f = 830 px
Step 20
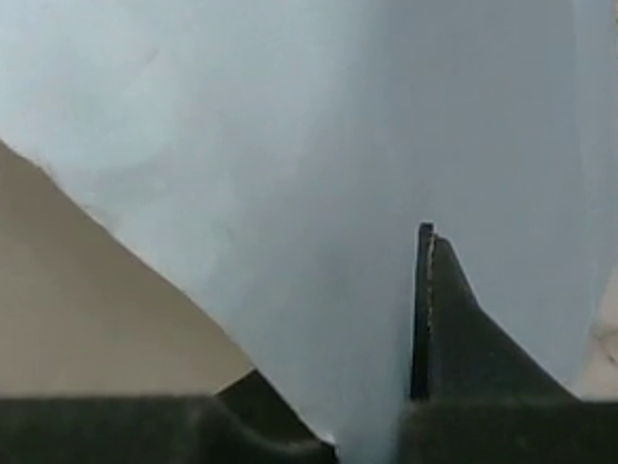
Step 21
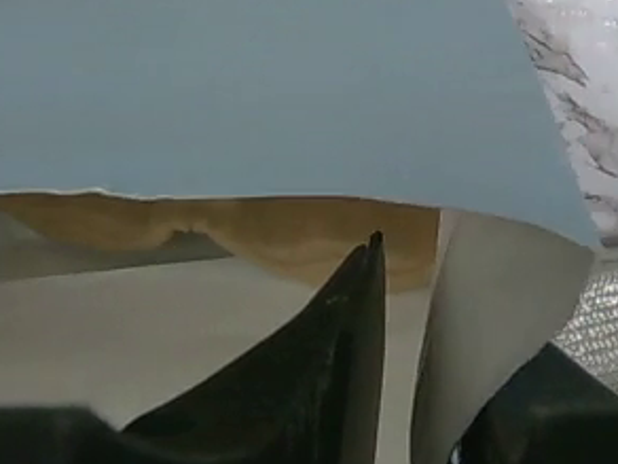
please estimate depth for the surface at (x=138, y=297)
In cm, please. 33.9 centimetres
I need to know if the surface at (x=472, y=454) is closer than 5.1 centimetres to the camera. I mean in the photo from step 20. Yes
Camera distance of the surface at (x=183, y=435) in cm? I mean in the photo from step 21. 7.4 centimetres
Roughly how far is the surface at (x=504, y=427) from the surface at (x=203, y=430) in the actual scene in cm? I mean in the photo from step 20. 1.3 centimetres
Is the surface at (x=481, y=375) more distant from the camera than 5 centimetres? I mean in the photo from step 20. Yes
